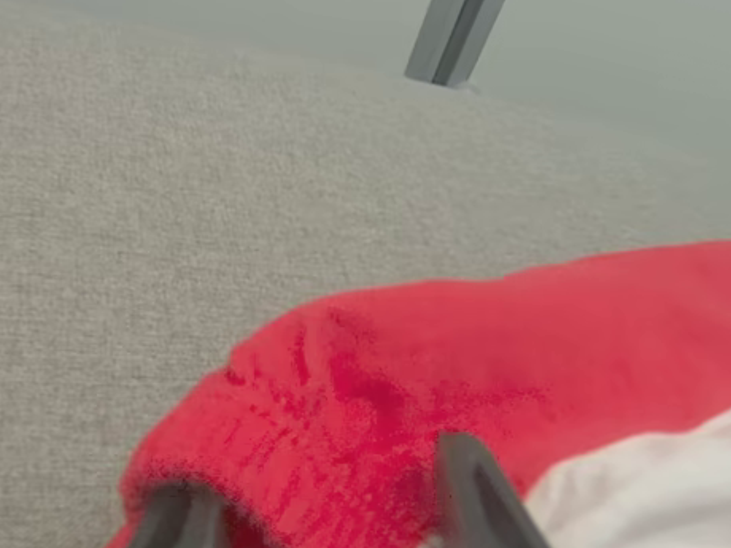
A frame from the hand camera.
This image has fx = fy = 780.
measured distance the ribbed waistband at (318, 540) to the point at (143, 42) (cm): 28.0
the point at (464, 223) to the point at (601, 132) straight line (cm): 16.5
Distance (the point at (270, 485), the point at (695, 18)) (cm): 76.0
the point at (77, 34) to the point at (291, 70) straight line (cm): 8.8
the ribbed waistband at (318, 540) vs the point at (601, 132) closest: ribbed waistband at (318, 540)
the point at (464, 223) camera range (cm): 27.9
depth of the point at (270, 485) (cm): 9.5
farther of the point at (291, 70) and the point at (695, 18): point at (695, 18)
